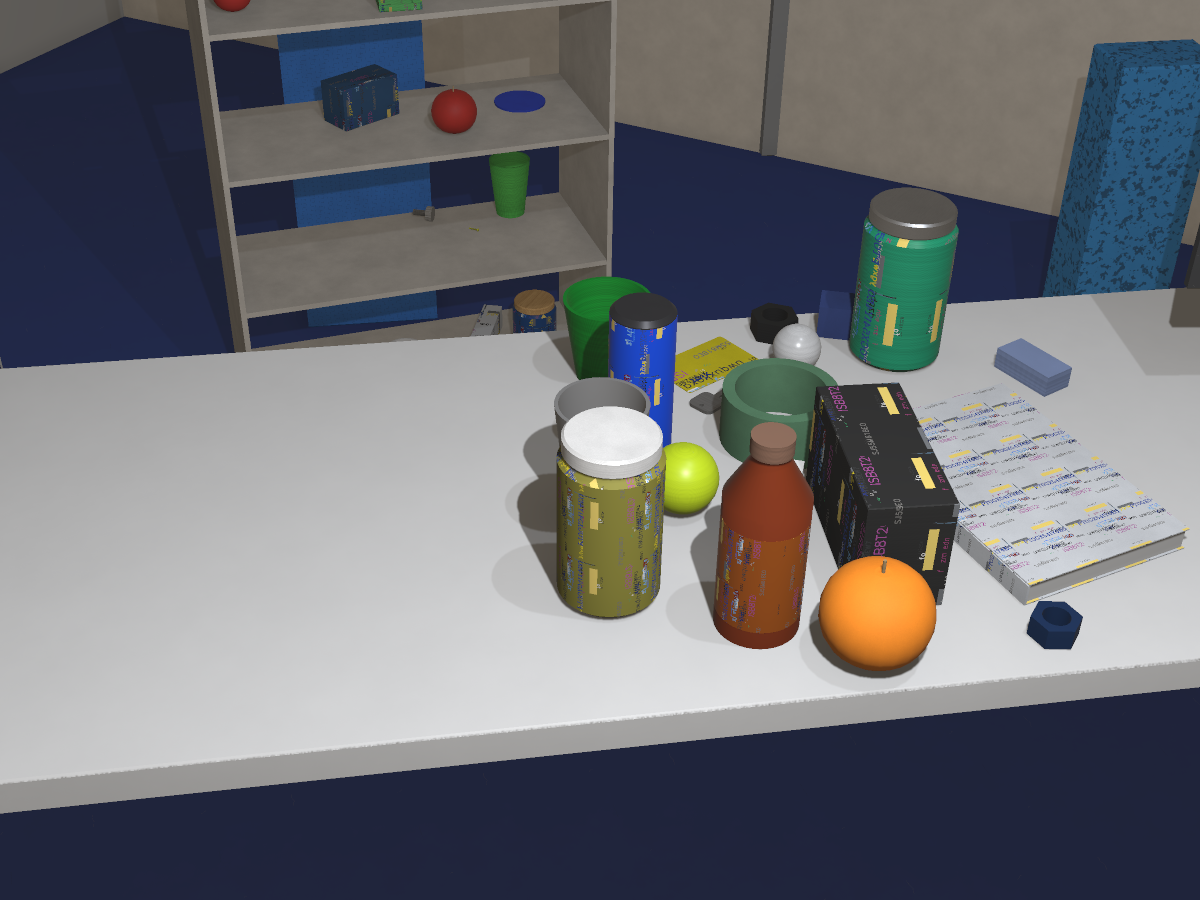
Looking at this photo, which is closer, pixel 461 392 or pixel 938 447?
pixel 938 447

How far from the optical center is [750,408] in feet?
4.105

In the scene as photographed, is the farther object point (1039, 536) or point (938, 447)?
point (938, 447)

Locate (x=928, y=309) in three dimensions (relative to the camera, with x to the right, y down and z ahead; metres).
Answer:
(0.284, -0.121, 1.349)

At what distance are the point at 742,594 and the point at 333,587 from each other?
30.0cm

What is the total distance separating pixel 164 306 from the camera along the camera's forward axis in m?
3.258

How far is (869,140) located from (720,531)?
9.445 feet

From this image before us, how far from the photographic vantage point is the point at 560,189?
3.122 meters

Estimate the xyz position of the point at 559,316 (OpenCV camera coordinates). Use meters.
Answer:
(-0.084, -0.276, 3.228)

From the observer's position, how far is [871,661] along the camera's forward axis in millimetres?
1043

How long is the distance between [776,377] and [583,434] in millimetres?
304

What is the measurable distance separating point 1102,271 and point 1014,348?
1.520m

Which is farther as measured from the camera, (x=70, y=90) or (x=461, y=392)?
(x=70, y=90)

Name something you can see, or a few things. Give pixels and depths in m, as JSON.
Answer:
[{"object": "box", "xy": [880, 481], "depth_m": 1.098}, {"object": "jar", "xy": [903, 279], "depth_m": 1.328}]

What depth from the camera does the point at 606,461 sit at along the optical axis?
103.5cm

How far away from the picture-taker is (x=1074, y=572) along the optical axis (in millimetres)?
1143

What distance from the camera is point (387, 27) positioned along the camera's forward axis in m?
2.860

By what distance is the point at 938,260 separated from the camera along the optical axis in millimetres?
1322
